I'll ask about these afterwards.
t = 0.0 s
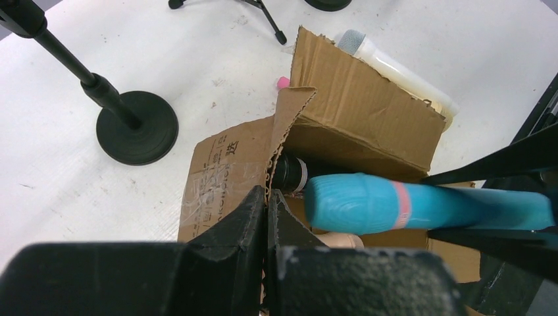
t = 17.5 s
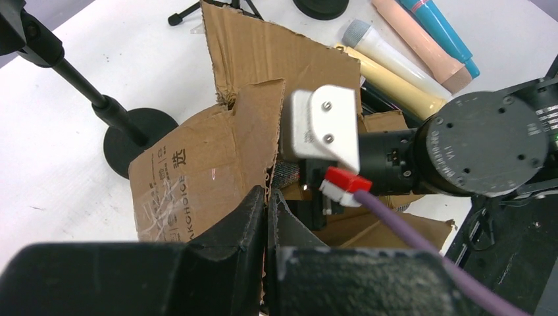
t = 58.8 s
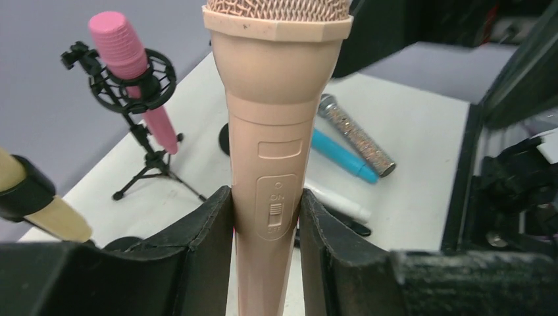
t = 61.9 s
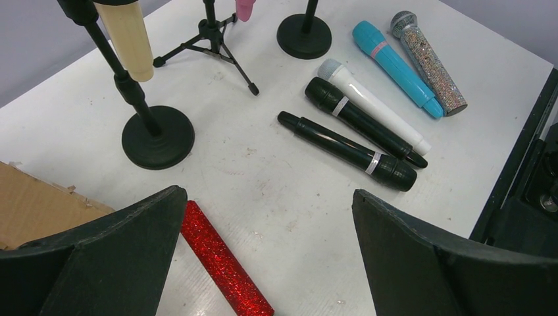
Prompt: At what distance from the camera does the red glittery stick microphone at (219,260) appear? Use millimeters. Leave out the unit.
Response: 363

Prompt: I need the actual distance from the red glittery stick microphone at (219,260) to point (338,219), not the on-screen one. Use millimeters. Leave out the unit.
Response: 184

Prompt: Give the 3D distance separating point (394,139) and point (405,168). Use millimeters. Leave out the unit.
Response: 57

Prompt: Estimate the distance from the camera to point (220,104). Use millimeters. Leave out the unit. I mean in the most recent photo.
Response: 494

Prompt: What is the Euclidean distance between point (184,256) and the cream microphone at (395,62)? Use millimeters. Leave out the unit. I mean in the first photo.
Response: 509

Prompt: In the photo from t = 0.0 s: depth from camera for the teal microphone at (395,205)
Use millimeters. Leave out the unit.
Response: 196

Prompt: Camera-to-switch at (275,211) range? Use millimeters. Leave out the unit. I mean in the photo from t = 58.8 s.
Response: 118

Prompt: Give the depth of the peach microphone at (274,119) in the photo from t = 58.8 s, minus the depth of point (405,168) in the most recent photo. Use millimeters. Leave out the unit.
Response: -337

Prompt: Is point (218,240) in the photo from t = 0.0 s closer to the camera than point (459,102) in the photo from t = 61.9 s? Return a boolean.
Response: true

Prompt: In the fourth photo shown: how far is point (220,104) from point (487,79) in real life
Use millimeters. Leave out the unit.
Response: 538

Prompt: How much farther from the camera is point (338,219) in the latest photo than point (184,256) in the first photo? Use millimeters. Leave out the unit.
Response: 397

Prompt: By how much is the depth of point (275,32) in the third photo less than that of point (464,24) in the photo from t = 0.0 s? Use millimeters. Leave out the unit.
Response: 477

